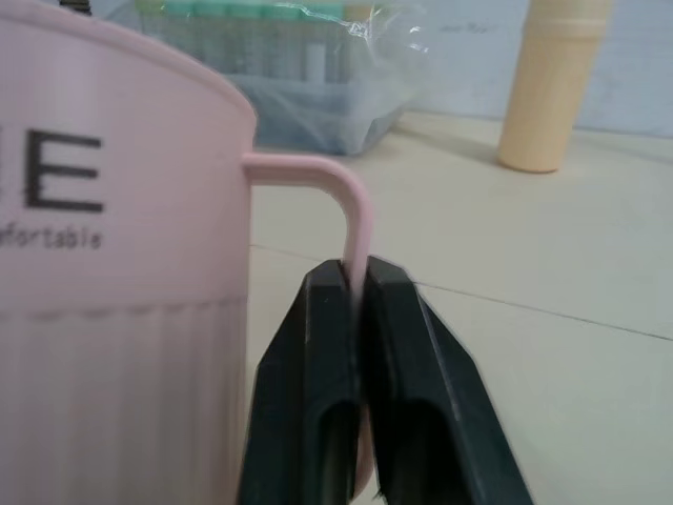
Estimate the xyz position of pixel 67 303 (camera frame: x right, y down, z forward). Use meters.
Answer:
(-0.039, 0.008, 0.061)

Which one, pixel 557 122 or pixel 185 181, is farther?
pixel 557 122

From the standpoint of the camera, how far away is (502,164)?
39.1 cm

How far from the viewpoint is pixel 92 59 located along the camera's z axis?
61 mm

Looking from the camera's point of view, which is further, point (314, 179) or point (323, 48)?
point (323, 48)

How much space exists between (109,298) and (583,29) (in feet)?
1.24

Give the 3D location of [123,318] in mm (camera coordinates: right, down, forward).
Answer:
(-33, 11, 66)

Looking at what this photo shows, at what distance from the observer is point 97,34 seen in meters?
0.06

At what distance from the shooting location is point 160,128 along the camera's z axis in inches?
2.68

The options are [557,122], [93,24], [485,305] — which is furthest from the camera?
[557,122]

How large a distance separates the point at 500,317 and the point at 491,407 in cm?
14.3

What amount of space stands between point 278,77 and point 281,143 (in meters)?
0.06

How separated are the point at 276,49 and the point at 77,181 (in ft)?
1.22

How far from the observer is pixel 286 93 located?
0.40 metres

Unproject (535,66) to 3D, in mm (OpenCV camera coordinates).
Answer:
(169, -151, 337)

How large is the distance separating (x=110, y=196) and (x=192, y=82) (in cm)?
2.5

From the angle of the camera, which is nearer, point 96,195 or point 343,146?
point 96,195

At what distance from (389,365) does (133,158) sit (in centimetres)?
5.1

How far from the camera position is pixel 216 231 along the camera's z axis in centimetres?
8.0

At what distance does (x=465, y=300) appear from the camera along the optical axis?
0.20 meters

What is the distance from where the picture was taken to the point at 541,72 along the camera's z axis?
33.6cm

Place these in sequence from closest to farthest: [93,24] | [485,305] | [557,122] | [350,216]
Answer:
[93,24], [350,216], [485,305], [557,122]

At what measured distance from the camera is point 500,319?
0.627 feet
